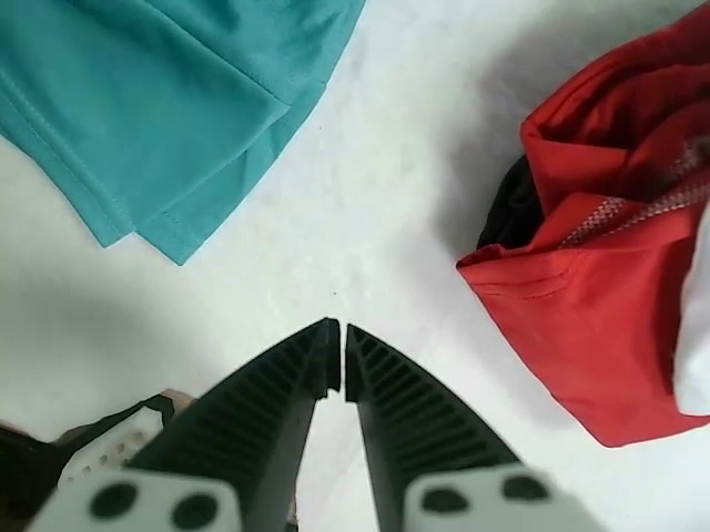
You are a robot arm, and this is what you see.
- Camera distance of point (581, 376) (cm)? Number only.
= 21.4
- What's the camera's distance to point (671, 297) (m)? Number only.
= 0.188
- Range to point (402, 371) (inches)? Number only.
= 4.3
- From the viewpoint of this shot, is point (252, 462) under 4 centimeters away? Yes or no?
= No
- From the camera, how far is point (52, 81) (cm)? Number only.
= 20.4
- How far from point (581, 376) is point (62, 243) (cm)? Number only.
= 23.6
